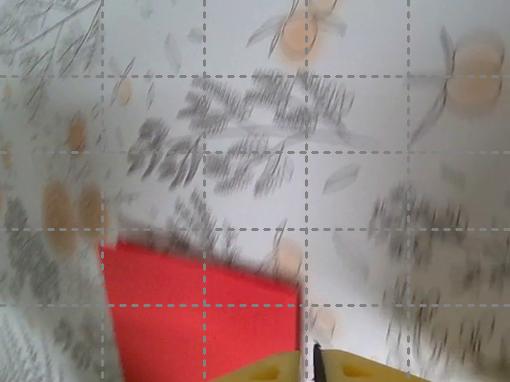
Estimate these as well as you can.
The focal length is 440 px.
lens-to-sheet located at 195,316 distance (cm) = 15.4
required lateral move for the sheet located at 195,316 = left
